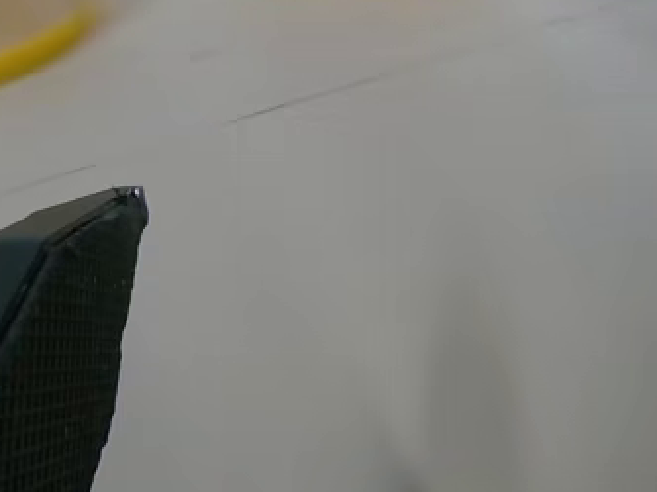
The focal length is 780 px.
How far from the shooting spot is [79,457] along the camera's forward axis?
79mm

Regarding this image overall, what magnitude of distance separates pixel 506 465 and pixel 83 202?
0.132 m

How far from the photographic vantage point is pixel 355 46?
0.395m

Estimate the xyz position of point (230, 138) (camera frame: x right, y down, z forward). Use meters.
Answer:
(-0.042, -0.046, 0.327)

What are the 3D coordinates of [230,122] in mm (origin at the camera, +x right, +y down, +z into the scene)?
(-43, -54, 337)

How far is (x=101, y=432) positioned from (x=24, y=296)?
0.022m

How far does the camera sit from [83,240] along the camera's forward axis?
8.1 centimetres

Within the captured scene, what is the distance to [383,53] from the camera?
1.268 feet

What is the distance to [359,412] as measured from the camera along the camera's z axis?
20.5cm

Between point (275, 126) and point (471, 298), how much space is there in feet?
0.451

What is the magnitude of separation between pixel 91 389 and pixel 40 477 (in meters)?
0.013

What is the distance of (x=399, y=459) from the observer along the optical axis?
19.3 cm

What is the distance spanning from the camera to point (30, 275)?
72 mm

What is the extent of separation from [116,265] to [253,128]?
0.248m

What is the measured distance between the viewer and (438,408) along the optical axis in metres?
0.204

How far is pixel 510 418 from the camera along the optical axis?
0.648ft

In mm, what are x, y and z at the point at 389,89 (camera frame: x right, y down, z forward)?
(28, -74, 358)
